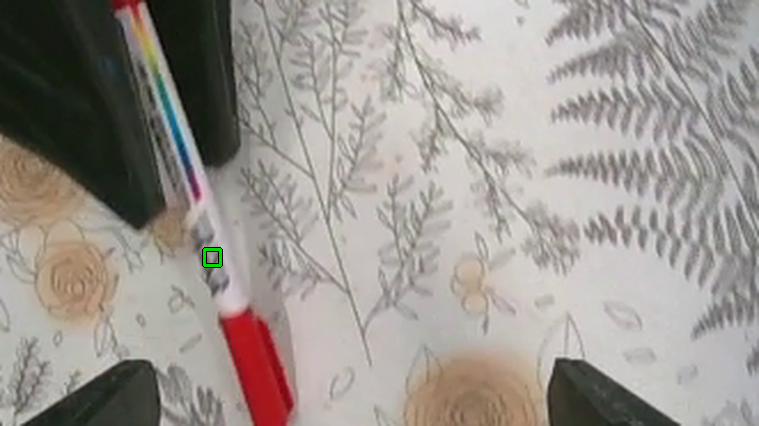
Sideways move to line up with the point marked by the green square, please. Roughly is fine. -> 4 cm left, roughly.
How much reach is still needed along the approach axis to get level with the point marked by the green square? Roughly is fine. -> The point marked by the green square: 10 cm.
